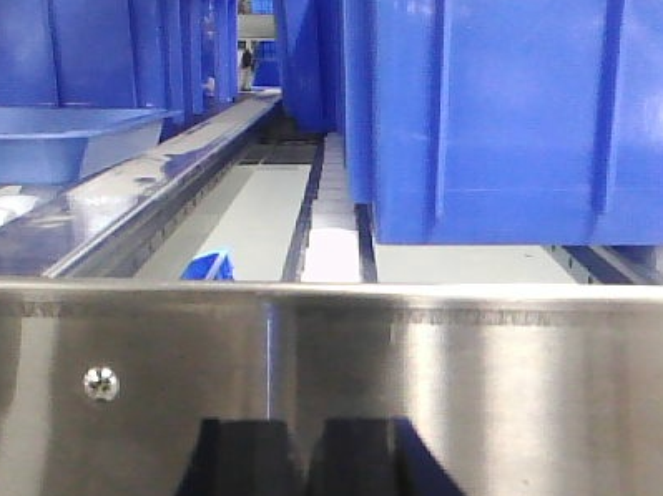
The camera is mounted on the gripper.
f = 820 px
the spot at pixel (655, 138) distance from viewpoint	33.6 centimeters
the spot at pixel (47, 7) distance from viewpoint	66.3 centimeters
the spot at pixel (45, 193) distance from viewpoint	44.1 centimeters
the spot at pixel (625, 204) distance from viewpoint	34.3 centimeters
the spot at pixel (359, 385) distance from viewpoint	21.3 centimeters
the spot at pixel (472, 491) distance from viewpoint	21.7 centimeters
